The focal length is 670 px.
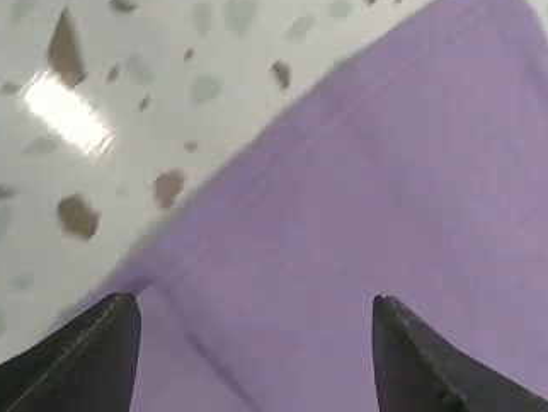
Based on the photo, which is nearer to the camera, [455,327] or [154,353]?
[154,353]

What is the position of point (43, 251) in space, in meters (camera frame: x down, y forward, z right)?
(0.018, 0.270, -0.093)

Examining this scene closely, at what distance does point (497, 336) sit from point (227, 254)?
0.144 m

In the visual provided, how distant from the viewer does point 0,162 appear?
0.872ft

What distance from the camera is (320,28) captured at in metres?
0.303

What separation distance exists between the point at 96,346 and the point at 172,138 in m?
0.178

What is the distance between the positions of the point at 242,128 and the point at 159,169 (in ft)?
0.134

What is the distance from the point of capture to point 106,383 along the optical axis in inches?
4.79

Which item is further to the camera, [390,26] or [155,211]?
[390,26]

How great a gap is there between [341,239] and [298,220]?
2.2cm

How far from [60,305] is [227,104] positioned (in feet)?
0.359

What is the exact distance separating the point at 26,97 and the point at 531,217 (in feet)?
0.803

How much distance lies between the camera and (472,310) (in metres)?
0.324

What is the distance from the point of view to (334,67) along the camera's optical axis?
30.5 cm

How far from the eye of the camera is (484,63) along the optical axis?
0.326 m

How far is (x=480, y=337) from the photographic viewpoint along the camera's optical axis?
1.068ft

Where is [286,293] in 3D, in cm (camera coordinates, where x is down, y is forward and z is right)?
(3.9, 29.7, 0.6)

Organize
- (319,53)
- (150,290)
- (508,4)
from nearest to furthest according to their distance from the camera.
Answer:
(150,290) → (319,53) → (508,4)

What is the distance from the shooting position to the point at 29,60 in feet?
0.881

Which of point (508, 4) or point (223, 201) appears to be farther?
point (508, 4)

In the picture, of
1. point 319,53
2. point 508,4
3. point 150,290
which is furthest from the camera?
point 508,4

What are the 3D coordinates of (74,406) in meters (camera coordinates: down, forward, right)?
(0.031, 0.102, -0.031)

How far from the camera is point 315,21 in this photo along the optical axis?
11.89 inches
